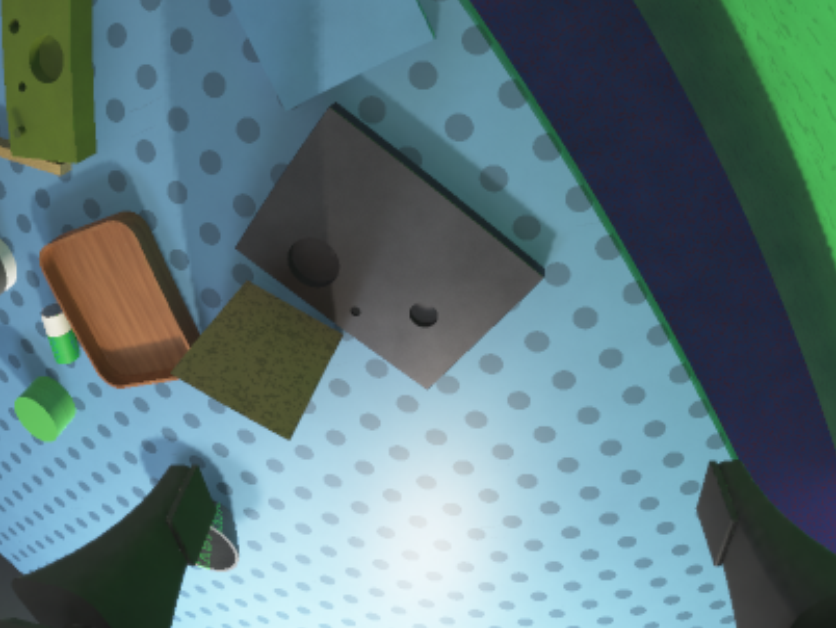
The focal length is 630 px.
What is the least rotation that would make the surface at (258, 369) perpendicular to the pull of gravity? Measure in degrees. 90
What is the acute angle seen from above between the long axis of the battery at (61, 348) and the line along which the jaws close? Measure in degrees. 84
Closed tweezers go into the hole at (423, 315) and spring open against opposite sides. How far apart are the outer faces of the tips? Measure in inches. 0.8
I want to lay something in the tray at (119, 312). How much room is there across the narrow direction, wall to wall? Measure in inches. 4.4
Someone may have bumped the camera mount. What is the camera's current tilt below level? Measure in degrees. 57
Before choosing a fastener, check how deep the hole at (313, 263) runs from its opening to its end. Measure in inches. 0.3
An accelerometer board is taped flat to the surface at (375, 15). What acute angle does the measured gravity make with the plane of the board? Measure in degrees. 90
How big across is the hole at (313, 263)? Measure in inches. 1.5
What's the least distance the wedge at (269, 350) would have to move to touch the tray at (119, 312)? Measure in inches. 0.3
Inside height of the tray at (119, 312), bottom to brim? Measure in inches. 0.6
